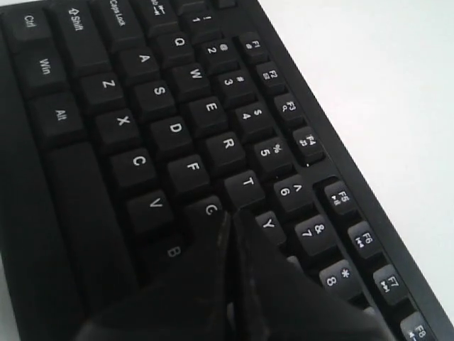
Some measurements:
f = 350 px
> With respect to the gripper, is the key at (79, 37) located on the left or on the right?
left
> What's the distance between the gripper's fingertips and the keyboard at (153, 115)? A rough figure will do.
7 cm
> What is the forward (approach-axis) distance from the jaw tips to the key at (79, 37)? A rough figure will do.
6 cm
